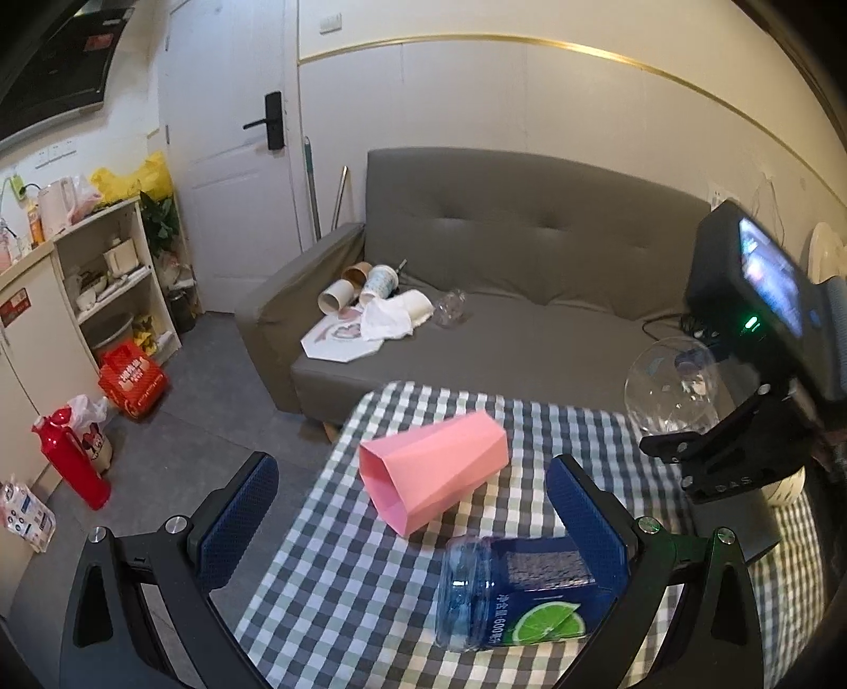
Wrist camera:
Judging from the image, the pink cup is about 10.7 cm long.
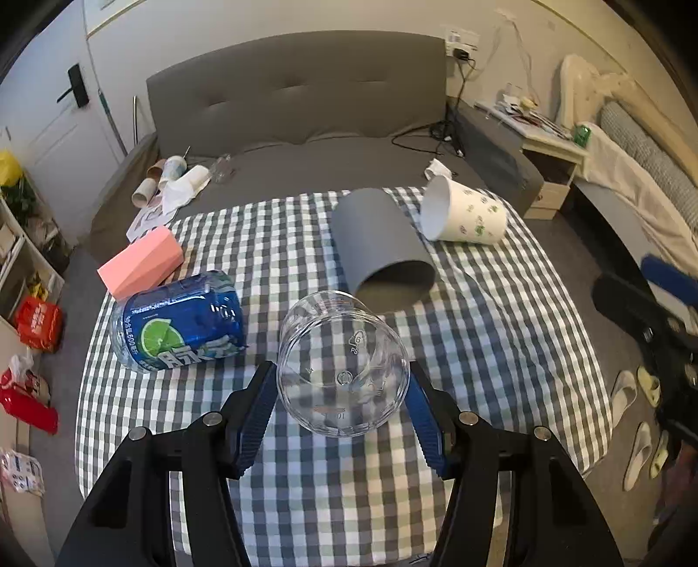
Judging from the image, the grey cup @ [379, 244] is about 11.6 cm long.
